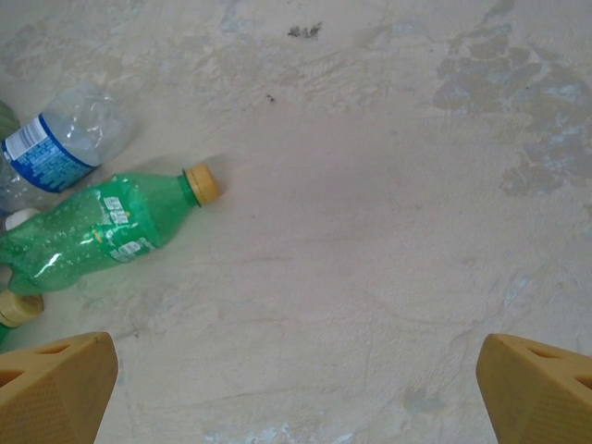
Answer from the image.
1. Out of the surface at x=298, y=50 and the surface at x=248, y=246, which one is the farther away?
the surface at x=298, y=50
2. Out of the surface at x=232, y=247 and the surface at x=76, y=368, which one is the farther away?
the surface at x=232, y=247
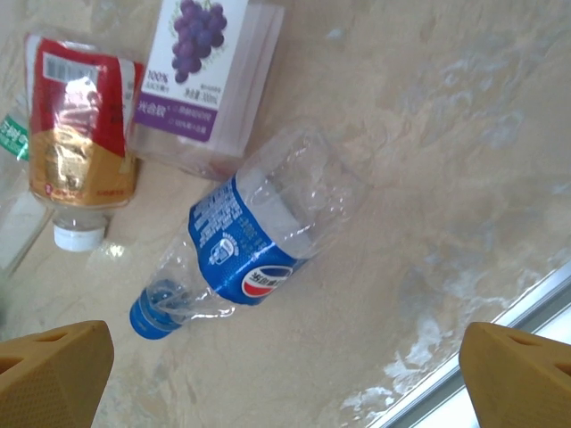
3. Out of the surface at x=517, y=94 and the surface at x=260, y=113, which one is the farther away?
the surface at x=260, y=113
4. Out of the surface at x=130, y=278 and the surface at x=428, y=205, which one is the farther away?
the surface at x=130, y=278
